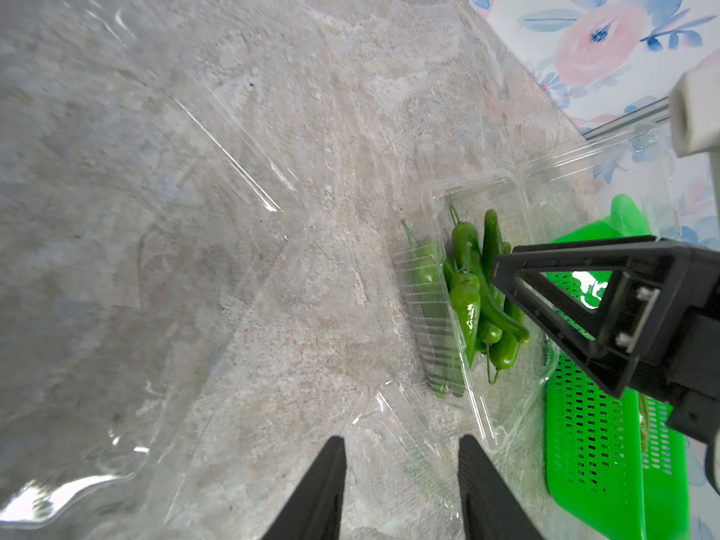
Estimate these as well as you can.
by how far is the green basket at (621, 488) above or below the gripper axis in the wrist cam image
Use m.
down: 0.197
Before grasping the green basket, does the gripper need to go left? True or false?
False
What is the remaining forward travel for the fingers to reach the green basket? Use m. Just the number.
0.100
